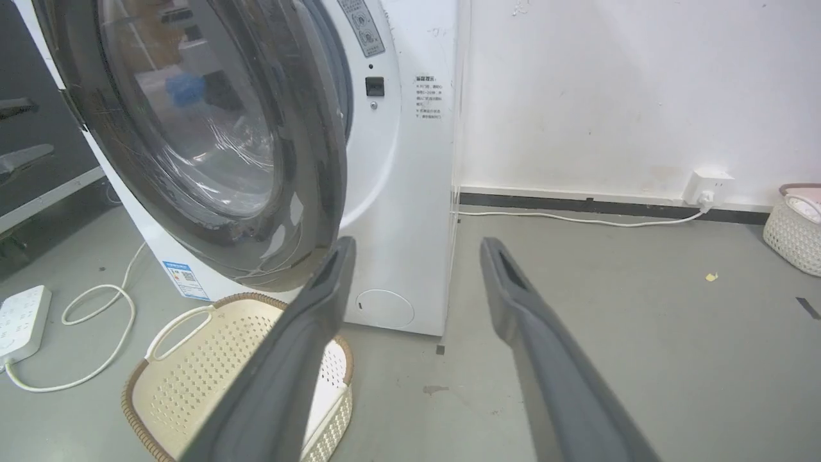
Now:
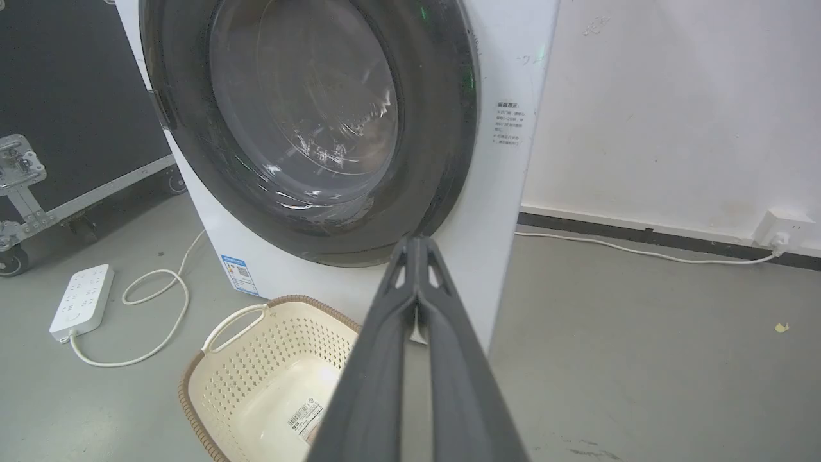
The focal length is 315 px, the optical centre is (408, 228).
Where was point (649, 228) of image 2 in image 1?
[590, 198]
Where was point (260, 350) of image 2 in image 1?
[212, 353]
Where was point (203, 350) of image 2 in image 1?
[146, 358]
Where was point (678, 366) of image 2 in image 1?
[621, 321]
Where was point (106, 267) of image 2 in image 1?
[42, 288]
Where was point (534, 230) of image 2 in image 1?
[485, 209]
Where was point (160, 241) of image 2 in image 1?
[100, 256]
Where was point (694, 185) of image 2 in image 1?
[626, 153]
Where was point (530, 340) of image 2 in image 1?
[485, 313]
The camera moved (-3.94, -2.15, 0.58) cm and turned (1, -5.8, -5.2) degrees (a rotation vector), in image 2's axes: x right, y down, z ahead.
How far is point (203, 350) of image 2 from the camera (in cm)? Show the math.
Same point in image 1: (146, 358)
Lens distortion: too large to triangulate
Depth ≈ 48.1 cm
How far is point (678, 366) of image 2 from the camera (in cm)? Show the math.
Same point in image 1: (621, 321)
Lens distortion: too large to triangulate
Depth ≈ 60.3 cm
